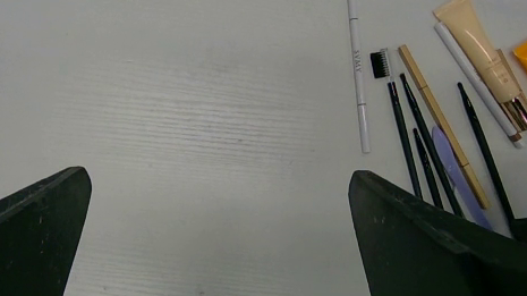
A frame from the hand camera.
Prompt: Would panning the wrist camera slightly right bring the small brush at (380, 58) nearer the image centre?
Response: Yes

Prompt: If every pixel's x were replaced by width minus x, which side would the beige tube at (458, 15) land on, left or right?
Response: Left

